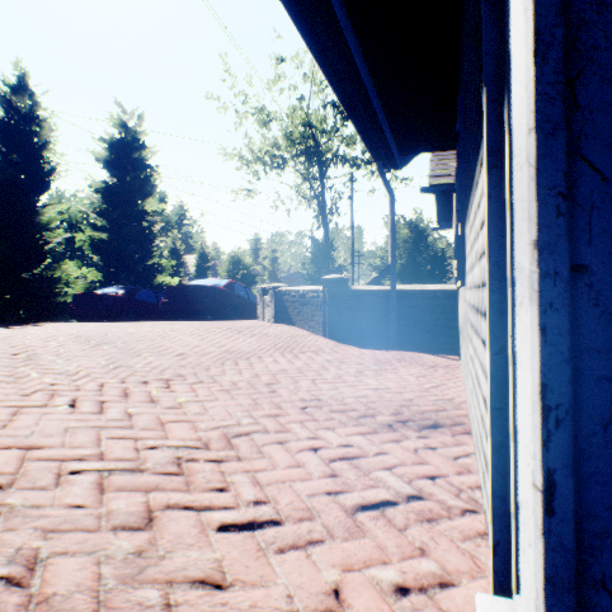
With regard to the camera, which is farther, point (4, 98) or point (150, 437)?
point (4, 98)

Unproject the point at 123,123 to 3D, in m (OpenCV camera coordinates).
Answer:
(-9.39, -9.46, 20.89)

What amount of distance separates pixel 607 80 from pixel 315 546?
5.64ft

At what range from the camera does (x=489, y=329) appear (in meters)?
1.16

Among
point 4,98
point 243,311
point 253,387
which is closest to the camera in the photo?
point 253,387

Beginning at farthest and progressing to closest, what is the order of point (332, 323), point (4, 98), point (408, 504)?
1. point (4, 98)
2. point (332, 323)
3. point (408, 504)

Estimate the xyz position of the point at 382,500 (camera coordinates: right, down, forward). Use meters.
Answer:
(0.37, 0.92, 1.98)

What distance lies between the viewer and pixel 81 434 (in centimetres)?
282

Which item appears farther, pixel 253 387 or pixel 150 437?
pixel 253 387

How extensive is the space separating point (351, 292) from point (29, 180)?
48.6 ft

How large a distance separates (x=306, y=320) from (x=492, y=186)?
711cm

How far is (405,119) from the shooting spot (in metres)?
5.83

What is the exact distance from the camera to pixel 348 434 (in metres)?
2.84

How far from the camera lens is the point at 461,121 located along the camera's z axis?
10.7 feet

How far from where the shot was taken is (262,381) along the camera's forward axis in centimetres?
434

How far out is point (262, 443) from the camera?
2.67 meters

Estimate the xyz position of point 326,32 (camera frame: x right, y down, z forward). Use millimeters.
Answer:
(189, -2459, 3485)

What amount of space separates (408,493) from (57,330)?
7.76 m

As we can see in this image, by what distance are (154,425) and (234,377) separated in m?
1.54

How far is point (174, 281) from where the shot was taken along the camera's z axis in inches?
909

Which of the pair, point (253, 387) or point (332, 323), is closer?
point (253, 387)

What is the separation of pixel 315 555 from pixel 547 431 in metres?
1.35

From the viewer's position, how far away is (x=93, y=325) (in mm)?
9213
